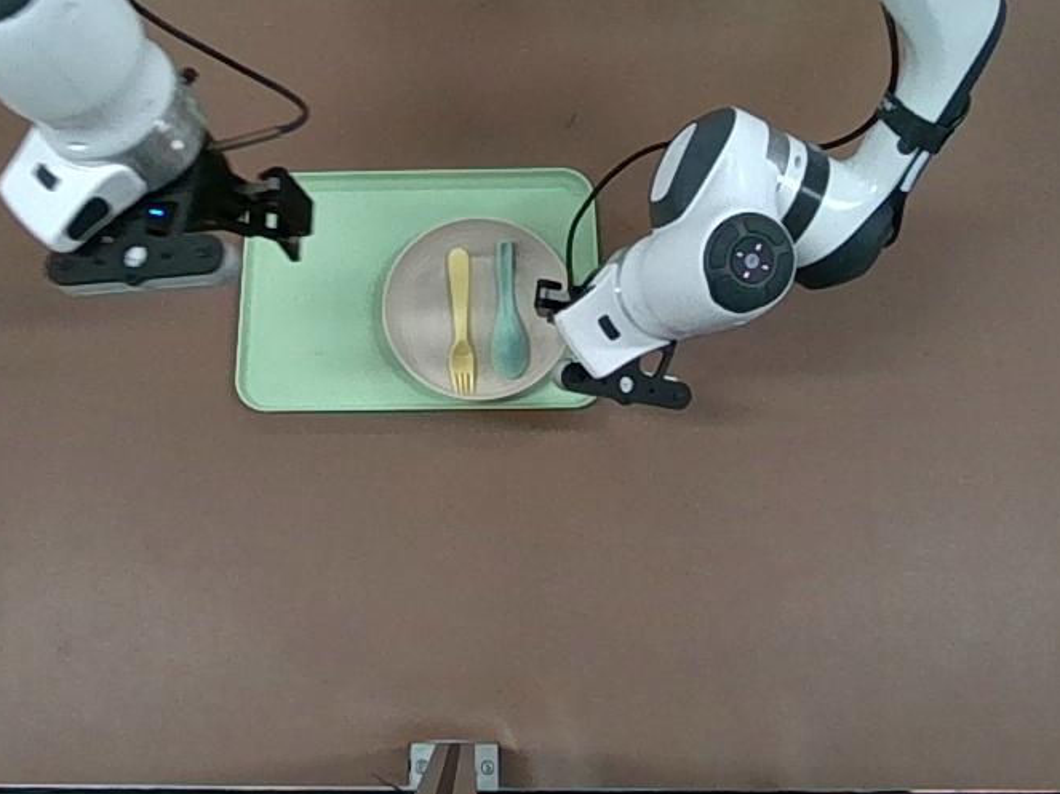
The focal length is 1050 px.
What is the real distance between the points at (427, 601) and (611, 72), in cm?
62.2
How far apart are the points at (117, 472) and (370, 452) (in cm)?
25.9
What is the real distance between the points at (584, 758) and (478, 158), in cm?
61.9
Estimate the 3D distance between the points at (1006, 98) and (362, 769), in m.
1.00
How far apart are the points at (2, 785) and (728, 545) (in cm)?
71.8
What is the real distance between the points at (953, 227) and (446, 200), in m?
0.55
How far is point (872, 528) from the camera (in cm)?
103.7
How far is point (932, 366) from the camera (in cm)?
109.5
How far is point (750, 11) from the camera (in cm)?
125.2
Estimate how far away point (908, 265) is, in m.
1.14
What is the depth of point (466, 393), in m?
1.09
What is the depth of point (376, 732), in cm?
97.8
